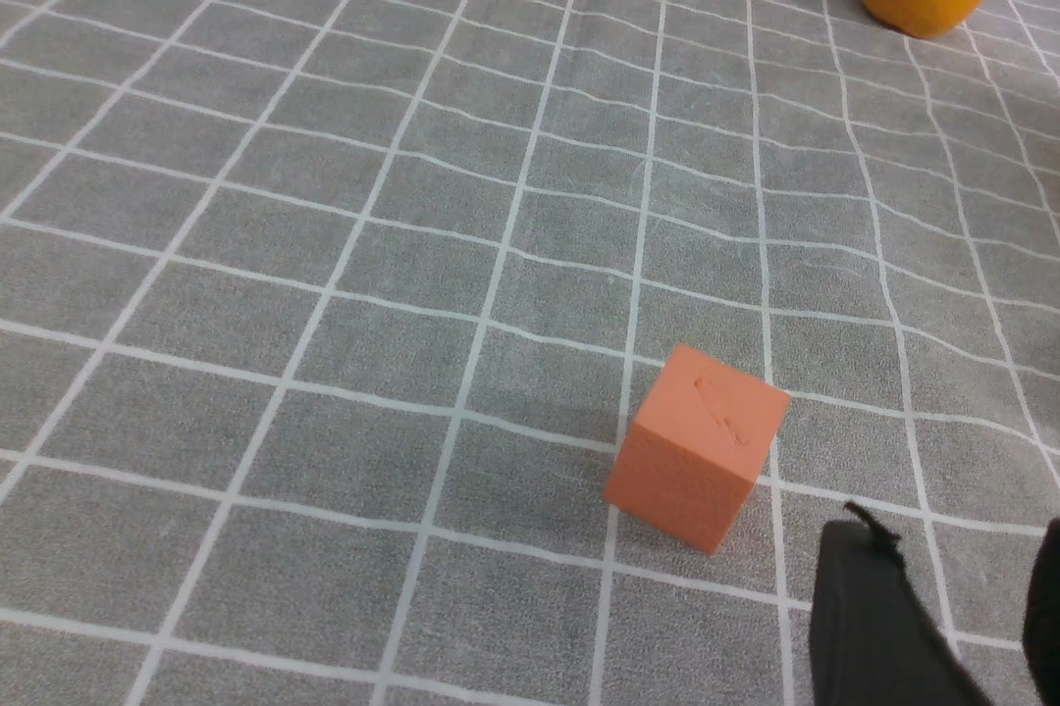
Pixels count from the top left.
From the image, the width of the orange block at 704,428 is estimated at 3 centimetres.
The length of the orange block at 704,428 is about 5 centimetres.
From where the picture was taken, the orange block at 704,428 is about 22 centimetres away.
